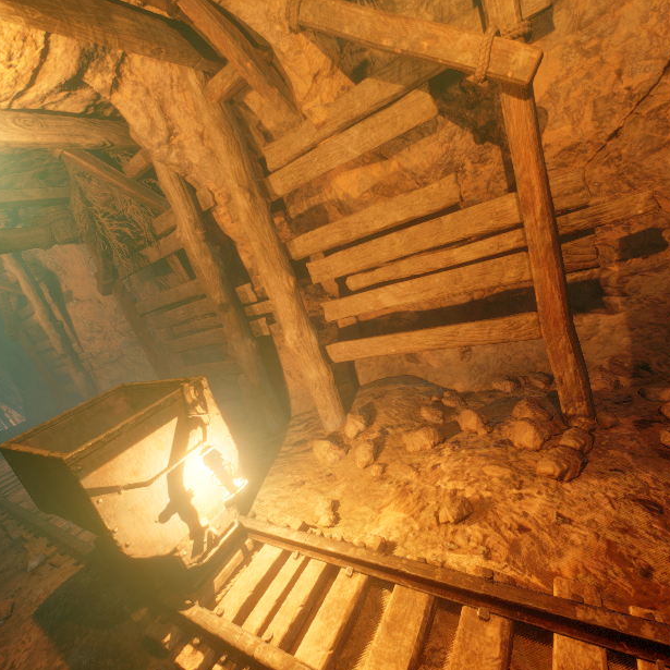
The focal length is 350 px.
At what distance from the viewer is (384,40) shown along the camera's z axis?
96.5 inches

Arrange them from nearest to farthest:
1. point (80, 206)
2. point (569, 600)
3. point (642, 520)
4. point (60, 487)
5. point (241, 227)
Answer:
point (569, 600) < point (642, 520) < point (60, 487) < point (241, 227) < point (80, 206)

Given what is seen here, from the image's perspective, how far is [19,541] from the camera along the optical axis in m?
4.59

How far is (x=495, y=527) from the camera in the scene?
2.31m

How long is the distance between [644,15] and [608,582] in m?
3.51

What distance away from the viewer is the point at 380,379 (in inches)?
195

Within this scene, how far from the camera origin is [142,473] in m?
2.29

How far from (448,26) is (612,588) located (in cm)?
344

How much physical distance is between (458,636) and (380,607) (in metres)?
0.55

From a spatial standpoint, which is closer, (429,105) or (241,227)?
(429,105)

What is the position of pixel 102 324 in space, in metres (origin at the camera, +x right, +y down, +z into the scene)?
(-5.48, -0.25, 8.24)

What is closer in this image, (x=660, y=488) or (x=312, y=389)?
(x=660, y=488)

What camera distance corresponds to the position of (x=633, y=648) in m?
1.51

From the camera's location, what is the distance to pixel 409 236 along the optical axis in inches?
131

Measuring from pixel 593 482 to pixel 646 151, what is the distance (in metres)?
2.46

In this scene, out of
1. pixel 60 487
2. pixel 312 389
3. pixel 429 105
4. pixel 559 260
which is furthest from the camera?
pixel 312 389

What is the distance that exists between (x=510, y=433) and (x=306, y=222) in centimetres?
320

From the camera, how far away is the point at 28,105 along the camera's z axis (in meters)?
3.52

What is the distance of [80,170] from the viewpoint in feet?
15.7

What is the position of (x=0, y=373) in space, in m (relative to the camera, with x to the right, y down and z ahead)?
(-13.80, 1.58, 14.40)

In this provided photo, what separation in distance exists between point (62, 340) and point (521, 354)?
31.8ft

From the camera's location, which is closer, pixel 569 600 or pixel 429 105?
pixel 569 600

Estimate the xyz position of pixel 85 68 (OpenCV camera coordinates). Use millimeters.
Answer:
(-2394, -2559, 3363)
